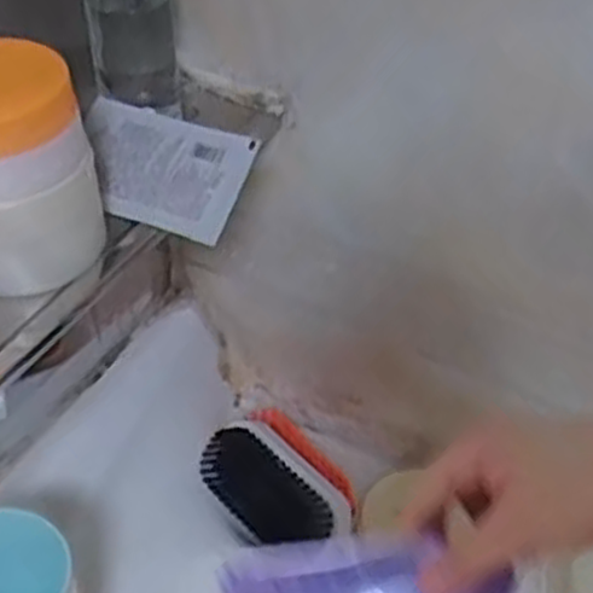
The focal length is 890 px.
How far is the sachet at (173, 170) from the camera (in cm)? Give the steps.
Edges: (85, 121), (248, 175)
Real size ≈ 9.2 cm
Size in pixels = √((248 - 85)² + (175 - 121)²) = 172 px
Distance = focal length · real size / size in pixels = 890 · 9.2 / 172 = 47.6 cm
